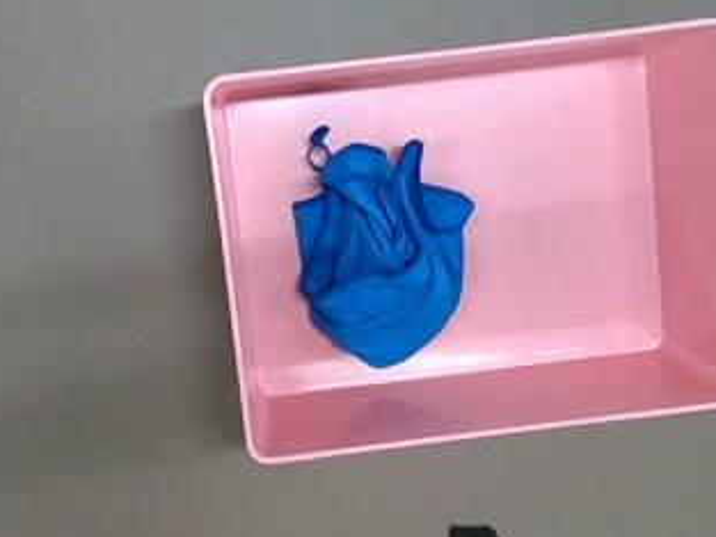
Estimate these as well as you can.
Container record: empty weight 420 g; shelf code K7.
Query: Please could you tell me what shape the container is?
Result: The container is rectangular with rounded corners.
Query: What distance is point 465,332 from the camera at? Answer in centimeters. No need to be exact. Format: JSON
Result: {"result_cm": 67}
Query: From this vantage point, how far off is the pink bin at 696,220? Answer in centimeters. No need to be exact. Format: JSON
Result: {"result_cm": 63}
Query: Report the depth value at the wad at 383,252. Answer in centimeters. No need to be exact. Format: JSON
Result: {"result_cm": 61}
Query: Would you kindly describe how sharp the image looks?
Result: The image looks slightly soft, though the main objects are still clear.
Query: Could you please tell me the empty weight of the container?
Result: The container's empty weight is 420 g.
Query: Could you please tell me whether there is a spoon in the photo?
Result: No, there is no spoon in view.
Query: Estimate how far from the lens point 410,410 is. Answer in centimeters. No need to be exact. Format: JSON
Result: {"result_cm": 62}
